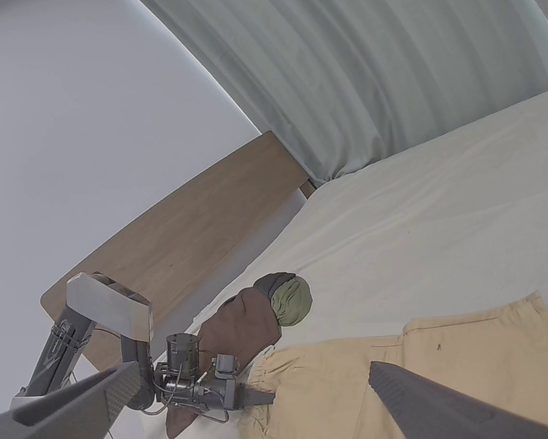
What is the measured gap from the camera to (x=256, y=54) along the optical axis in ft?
4.112

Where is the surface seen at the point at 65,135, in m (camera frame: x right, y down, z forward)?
(-0.969, -0.419, 0.912)

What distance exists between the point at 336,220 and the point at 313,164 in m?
0.689

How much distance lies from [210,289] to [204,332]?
481mm

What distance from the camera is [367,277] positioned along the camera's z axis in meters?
0.519

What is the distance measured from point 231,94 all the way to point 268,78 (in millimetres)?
287

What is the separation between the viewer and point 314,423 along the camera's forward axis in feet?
0.811

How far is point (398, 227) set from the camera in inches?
23.84

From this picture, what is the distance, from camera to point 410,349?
276 mm

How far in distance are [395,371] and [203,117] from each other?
1512 millimetres

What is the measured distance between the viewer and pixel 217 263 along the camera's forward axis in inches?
43.37

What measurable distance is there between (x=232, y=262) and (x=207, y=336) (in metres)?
0.594

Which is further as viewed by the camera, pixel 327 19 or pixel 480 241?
pixel 327 19

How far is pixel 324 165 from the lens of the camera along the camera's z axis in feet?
4.823

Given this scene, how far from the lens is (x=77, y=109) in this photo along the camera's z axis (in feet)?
3.170

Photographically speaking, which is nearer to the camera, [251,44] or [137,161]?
[137,161]

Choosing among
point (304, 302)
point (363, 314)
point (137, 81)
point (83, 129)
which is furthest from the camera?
point (137, 81)

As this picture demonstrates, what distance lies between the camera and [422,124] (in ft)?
3.380

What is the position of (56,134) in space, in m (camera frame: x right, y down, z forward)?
(-1.008, -0.426, 0.887)

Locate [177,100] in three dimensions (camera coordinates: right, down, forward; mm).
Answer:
(-541, -690, 1296)

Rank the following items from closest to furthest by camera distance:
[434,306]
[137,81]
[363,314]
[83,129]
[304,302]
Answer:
[434,306]
[363,314]
[304,302]
[83,129]
[137,81]

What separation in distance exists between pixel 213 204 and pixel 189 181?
164 millimetres

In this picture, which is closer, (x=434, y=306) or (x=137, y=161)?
(x=434, y=306)
